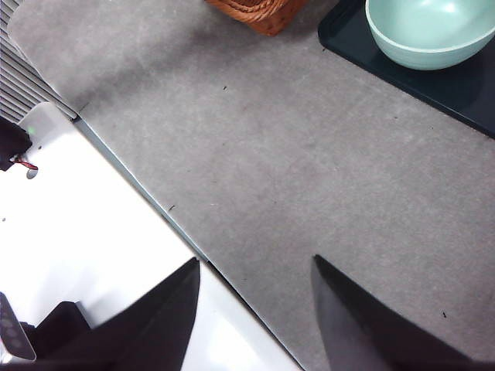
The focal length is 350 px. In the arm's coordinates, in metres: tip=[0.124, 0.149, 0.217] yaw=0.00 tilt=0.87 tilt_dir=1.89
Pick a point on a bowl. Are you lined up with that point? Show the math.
Bowl: at (429, 35)
Where the gripper would land if lowered straight down: (334, 316)
Error right in the image ≈ 0.122 m
Error up in the image ≈ 0.268 m
Image right, in the arm's axes = (cos(yaw), sin(yaw)) = (cos(0.00), sin(0.00)) = (1.000, 0.000)
Image up, in the arm's axes = (-sin(yaw), cos(yaw)) = (0.000, 1.000)
Move = error right * image right + error up * image up = 0.122 * (1.000, 0.000) + 0.268 * (0.000, 1.000) = (0.122, 0.268) m
New position = tip + move = (0.124, 0.149) + (0.122, 0.268) = (0.246, 0.417) m
Length of the move = sqrt(0.122^2 + 0.268^2) = 0.294 m
Lined up (within 0.02 m)? 0.294 >= 0.02, so no
